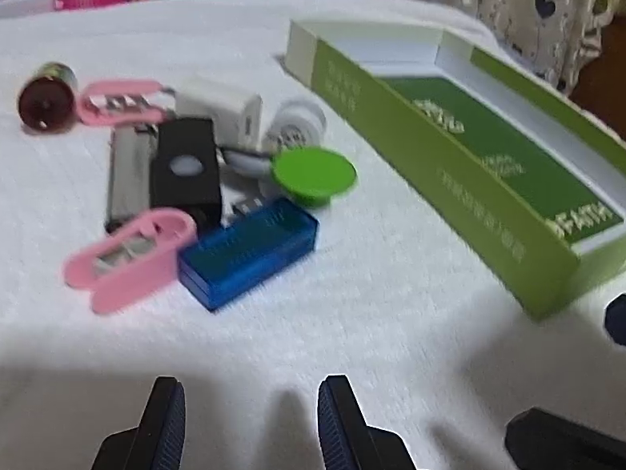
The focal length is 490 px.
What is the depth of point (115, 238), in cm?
17.3
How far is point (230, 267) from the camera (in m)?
0.168
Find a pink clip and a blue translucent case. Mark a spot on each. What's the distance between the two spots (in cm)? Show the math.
Pink clip: pixel (161, 230), depth ≈ 18.1 cm
Blue translucent case: pixel (258, 245), depth ≈ 17.6 cm
Offset across the image ≈ 3.6 cm
Depth offset = 18.1 − 17.6 = 0.5 cm
Distance = √(offset across the image² + depth offset²) = √(3.6² + 0.5²) = 3.6 cm
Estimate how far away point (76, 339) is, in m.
0.157
